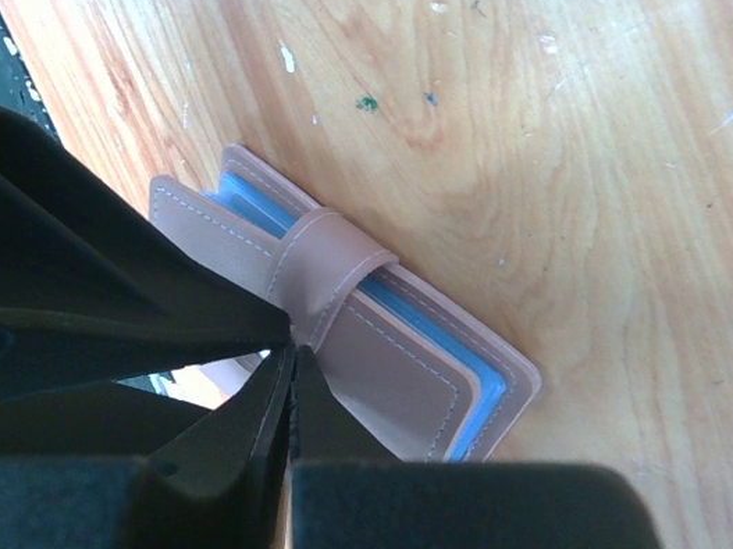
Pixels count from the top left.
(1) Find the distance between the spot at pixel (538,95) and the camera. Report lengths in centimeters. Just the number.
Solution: 11.1
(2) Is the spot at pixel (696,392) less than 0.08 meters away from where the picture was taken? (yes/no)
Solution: no
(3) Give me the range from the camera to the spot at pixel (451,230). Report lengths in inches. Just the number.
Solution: 5.3
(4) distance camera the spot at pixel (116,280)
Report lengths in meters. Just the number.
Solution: 0.112
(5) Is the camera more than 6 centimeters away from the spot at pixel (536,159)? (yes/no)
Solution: yes
